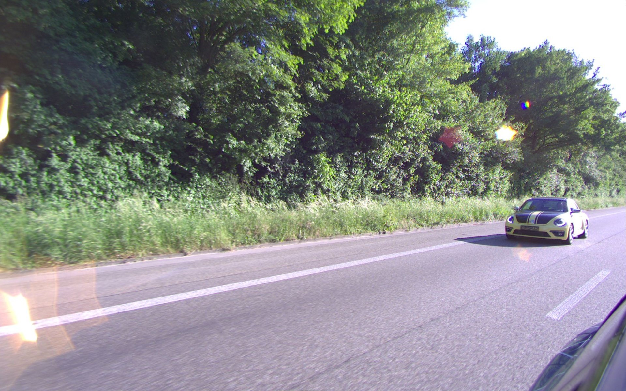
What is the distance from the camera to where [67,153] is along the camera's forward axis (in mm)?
9204

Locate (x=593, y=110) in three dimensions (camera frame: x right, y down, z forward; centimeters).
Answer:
(2686, -740, 3049)

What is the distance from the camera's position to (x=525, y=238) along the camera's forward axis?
11.1 metres

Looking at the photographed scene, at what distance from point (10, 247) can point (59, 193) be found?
328 centimetres

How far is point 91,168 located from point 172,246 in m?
4.00

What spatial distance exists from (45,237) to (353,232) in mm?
8551

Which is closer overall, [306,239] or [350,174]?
[306,239]

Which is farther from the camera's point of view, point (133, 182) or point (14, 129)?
point (133, 182)

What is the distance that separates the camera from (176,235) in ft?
25.3

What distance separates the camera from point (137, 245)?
708 centimetres

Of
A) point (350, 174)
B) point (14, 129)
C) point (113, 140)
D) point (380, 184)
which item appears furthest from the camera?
point (380, 184)

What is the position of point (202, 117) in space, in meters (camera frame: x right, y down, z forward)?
(-4.57, -3.05, 13.87)

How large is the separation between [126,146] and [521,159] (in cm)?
3184

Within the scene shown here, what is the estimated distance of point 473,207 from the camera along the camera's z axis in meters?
18.3

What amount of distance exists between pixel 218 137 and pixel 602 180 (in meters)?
69.1

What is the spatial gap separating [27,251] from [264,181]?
9560mm

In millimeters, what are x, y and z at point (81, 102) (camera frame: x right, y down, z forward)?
(-6814, -2562, 9679)

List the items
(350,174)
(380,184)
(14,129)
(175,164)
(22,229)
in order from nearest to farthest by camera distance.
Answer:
(22,229), (14,129), (175,164), (350,174), (380,184)

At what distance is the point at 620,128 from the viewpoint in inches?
1384

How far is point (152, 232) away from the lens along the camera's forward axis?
24.4 feet

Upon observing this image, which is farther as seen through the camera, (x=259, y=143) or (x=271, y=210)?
(x=259, y=143)

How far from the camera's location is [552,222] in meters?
10.3

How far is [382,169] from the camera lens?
18.8 meters
